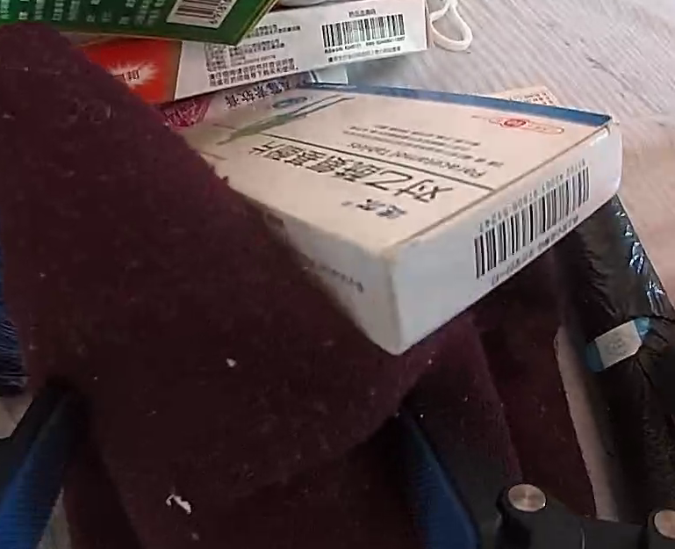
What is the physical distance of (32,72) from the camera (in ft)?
0.279

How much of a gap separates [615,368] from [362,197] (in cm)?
11.2

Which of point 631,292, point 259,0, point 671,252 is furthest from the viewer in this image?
point 671,252

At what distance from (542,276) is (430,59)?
11.7cm

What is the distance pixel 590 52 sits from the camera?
266mm

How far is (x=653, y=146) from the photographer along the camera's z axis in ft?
0.788

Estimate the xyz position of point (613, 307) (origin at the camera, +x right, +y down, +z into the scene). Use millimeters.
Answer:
(90, 11, 158)

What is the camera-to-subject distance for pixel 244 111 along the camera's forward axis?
0.174 meters

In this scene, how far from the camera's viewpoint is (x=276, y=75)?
0.178 metres

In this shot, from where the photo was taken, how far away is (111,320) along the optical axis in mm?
86

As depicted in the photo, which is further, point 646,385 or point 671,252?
point 671,252

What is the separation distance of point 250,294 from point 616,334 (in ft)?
0.411

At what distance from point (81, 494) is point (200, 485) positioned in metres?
0.035

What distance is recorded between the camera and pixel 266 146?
0.132 metres

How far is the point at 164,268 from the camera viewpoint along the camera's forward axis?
0.085 m

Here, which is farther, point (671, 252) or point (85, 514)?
point (671, 252)

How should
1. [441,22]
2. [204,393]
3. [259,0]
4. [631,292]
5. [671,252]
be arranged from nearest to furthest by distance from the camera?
[204,393] → [259,0] → [631,292] → [671,252] → [441,22]

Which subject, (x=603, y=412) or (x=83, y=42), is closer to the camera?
(x=83, y=42)

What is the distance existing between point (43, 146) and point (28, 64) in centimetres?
1.8

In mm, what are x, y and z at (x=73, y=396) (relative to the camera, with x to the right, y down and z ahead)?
(-51, 25, 95)

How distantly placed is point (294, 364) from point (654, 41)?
1.166ft

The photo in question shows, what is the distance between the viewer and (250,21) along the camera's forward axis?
0.469 feet

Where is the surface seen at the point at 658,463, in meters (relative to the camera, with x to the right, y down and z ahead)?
(0.103, 0.058, 0.139)
